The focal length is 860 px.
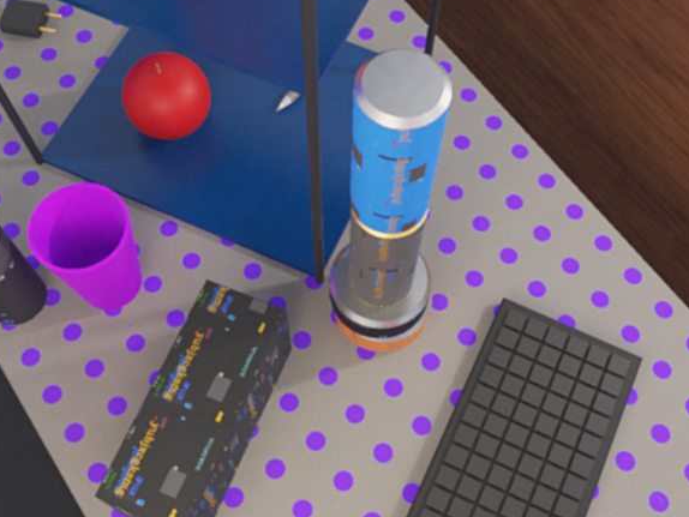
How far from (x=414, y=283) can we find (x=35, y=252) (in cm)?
30.2

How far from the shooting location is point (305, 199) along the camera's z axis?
81.2cm

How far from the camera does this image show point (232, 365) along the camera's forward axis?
2.130 feet

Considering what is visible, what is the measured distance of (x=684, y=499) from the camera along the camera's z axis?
2.312 feet

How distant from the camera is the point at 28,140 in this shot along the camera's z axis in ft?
2.61

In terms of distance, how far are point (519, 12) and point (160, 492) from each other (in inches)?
28.39

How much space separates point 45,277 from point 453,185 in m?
0.39

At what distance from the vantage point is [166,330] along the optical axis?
76.2 centimetres

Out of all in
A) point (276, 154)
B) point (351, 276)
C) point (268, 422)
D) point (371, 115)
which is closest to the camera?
point (371, 115)

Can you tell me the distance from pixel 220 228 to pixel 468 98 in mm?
284

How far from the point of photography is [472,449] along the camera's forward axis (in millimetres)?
707

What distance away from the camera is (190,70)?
79.2 cm

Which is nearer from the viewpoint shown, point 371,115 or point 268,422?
point 371,115

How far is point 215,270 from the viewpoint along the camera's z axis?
2.583 ft

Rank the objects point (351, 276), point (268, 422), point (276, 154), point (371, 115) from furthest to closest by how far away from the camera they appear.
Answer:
1. point (276, 154)
2. point (268, 422)
3. point (351, 276)
4. point (371, 115)

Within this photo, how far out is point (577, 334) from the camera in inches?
29.52

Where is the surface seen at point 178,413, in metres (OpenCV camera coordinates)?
(-0.122, 0.114, 0.633)

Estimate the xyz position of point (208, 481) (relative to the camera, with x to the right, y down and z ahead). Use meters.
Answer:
(-0.098, 0.161, 0.620)

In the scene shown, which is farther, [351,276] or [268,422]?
[268,422]

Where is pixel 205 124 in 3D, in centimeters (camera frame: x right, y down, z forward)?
(-13.6, -13.2, 84.6)

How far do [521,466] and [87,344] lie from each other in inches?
15.20

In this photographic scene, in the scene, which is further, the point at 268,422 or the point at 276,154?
the point at 276,154

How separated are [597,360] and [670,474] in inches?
4.32
